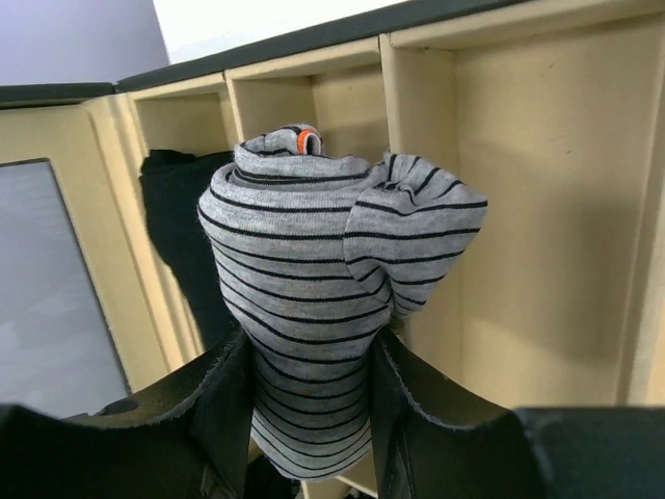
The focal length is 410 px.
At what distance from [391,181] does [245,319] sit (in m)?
0.05

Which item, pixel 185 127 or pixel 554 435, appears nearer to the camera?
pixel 554 435

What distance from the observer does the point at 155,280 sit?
193 mm

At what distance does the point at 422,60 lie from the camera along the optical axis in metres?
0.11

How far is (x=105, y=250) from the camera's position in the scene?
18.6cm

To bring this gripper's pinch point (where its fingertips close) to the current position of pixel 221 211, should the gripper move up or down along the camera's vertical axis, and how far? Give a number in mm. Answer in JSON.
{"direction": "up", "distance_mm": 34}

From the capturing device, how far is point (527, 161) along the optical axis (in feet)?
0.41

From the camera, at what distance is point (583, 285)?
129 mm

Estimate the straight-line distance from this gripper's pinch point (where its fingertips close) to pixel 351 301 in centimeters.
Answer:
4.9

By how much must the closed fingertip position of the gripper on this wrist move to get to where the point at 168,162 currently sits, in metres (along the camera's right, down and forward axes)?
(-0.062, -0.061, 0.017)

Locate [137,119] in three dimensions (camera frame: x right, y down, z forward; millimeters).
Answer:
(-82, -54, 163)

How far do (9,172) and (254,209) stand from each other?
0.426 feet

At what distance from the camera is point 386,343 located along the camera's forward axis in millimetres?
111

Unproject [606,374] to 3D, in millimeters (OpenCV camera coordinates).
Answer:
(90, 41, 135)

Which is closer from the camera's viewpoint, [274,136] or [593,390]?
[274,136]

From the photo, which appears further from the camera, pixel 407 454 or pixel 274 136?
pixel 274 136

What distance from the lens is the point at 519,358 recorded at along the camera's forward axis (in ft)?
0.49

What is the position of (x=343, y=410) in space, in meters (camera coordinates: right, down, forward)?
(0.001, 0.046, 0.118)

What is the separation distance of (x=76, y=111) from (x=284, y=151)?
0.399 ft

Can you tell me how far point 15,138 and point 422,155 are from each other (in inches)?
6.17

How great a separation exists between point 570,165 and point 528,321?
56 mm

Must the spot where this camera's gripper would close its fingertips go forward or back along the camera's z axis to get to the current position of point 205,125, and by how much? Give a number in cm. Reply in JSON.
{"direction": "forward", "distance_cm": 3.8}

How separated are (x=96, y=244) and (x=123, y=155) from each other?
4.4cm

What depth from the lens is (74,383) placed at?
0.19m

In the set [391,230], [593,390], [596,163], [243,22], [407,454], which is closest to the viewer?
[407,454]

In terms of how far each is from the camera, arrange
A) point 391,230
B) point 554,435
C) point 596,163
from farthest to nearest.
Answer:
point 596,163, point 391,230, point 554,435

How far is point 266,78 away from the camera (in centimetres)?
13.7
